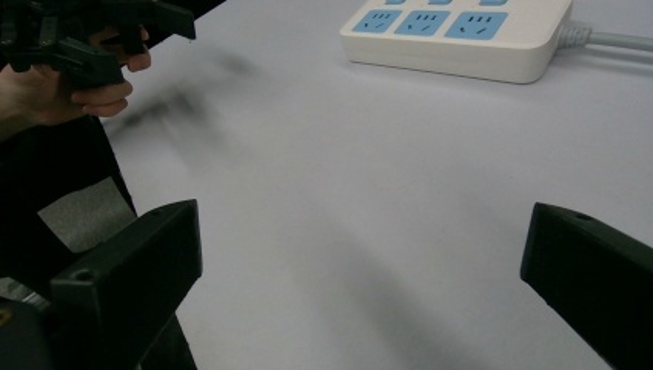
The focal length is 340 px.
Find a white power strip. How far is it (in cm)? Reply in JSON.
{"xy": [481, 39], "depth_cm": 22.7}
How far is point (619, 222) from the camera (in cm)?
15.8
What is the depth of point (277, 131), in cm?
28.9
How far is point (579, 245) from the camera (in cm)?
7.4
